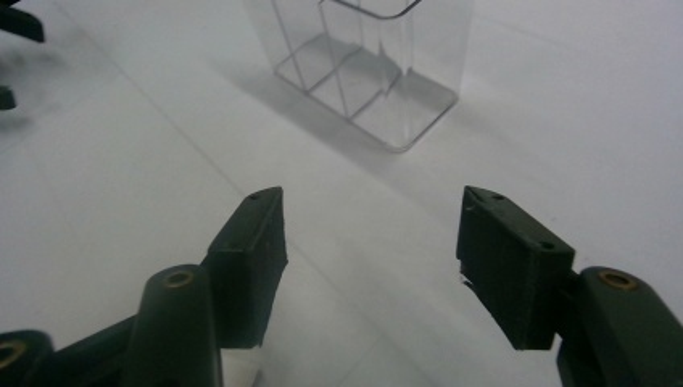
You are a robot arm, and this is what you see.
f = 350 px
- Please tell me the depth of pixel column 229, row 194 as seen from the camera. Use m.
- ~0.211 metres
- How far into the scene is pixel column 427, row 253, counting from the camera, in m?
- ~0.171 metres
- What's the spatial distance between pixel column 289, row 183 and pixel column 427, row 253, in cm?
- ~8.9 centimetres
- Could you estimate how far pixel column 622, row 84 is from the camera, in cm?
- ~20.1 centimetres
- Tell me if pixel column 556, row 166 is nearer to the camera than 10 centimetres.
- no
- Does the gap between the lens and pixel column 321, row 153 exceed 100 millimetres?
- yes
